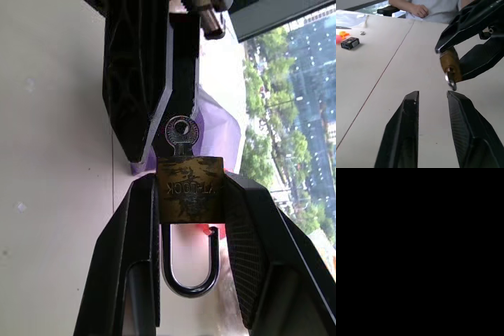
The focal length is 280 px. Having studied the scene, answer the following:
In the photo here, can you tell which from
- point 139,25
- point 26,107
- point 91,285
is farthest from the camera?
point 26,107

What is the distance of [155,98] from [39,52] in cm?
18.4

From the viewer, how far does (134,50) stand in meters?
0.087

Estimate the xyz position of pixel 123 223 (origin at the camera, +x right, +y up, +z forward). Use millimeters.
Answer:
(-11, -14, 68)

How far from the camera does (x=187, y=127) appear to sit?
0.340 feet

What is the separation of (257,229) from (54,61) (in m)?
0.237

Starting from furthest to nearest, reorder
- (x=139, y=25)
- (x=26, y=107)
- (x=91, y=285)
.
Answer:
(x=26, y=107) > (x=139, y=25) > (x=91, y=285)

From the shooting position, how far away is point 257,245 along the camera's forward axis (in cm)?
6.4

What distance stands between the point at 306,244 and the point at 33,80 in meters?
0.227

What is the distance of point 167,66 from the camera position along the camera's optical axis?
0.297 feet

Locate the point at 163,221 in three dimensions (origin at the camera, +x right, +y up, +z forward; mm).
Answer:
(-2, -18, 95)

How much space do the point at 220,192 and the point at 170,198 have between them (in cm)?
1.7

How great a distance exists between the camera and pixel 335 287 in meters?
0.059

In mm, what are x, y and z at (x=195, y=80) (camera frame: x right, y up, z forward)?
(12, 39, 124)

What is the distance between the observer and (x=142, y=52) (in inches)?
3.41

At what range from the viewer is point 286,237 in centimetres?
6.5

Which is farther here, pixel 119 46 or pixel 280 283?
pixel 119 46

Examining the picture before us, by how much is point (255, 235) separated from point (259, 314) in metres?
0.018

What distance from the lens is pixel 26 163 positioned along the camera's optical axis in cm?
19.7

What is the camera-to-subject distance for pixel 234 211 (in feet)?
0.269

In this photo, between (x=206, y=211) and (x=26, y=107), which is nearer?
(x=206, y=211)

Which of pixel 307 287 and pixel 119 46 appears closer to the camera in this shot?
pixel 307 287
